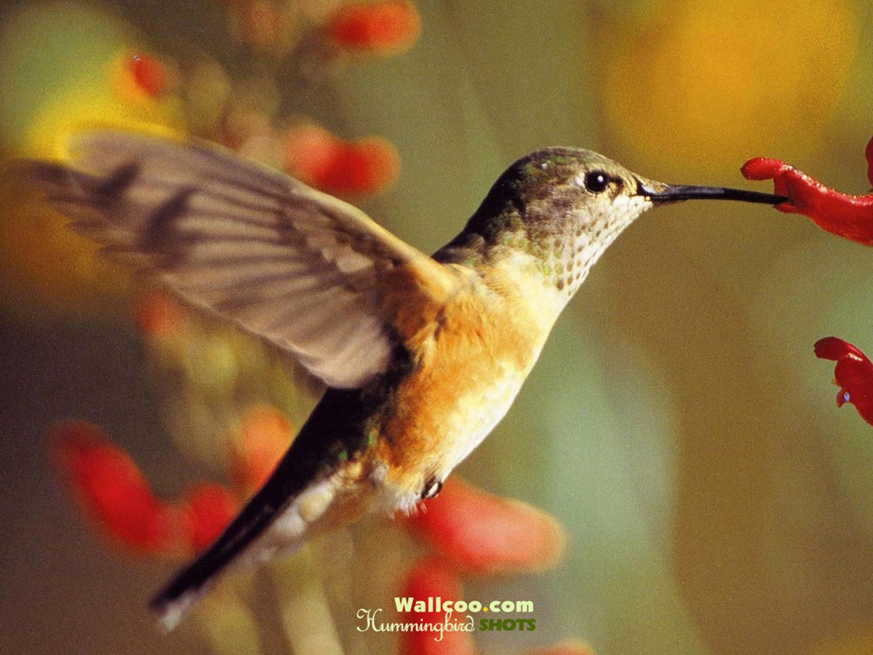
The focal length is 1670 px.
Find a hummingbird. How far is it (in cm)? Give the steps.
Pixel: (353, 307)
Edge pixels: (32, 184), (777, 202)
Size in pixels = √((777 − 32)² + (202 − 184)²) = 745 px
True size ≈ 9.1 cm
Depth = focal length × true size / size in pixels = 1670 × 9.1 / 745 = 20.4 cm
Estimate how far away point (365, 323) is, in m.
0.202
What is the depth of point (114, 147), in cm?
17.0
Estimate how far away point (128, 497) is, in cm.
25.9
